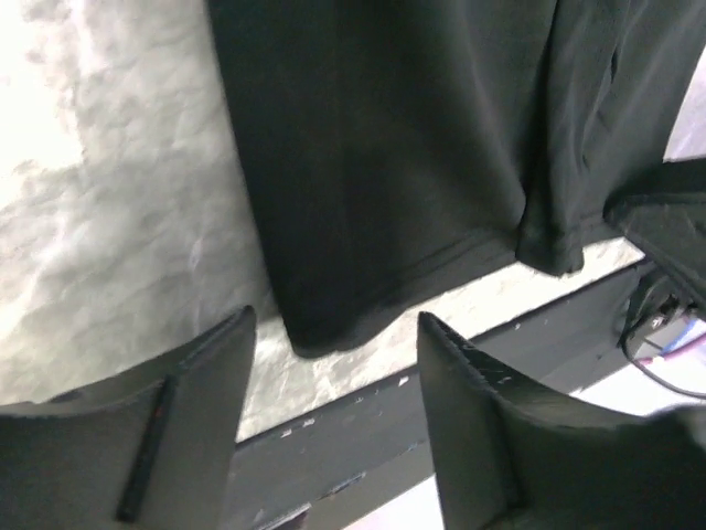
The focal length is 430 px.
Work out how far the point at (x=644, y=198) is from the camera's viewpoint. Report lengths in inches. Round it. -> The camera is 7 in from the point at (x=644, y=198).
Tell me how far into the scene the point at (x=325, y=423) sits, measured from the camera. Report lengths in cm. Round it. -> It's roughly 21 cm from the lens.
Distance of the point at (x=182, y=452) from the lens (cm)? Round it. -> Somewhere near 9 cm.
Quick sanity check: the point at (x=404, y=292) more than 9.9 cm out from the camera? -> yes
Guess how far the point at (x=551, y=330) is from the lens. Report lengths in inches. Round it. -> 11 in, roughly.
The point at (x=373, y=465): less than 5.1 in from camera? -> no
